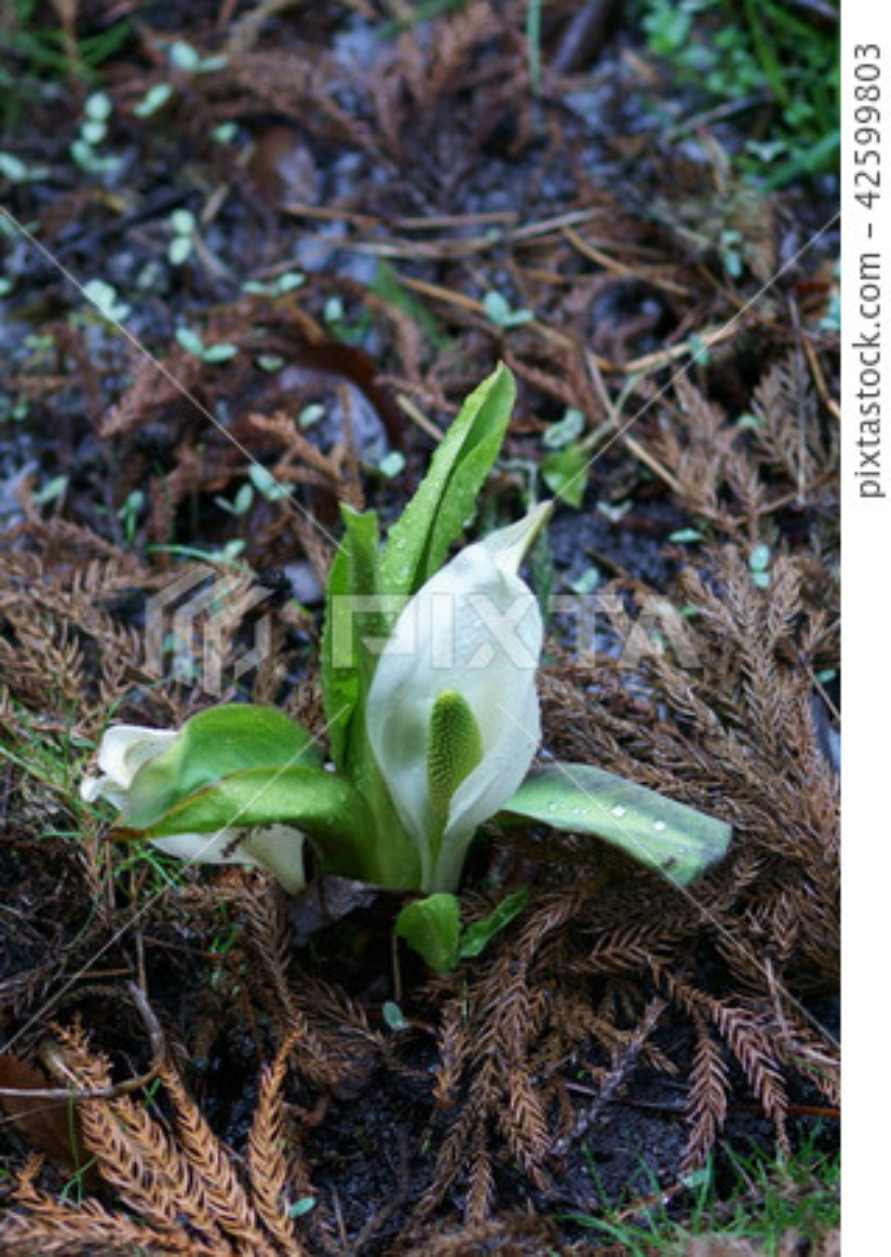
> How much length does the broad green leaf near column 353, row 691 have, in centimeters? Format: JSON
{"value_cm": 17.0}
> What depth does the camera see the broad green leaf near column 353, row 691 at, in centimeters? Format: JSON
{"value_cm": 96.6}
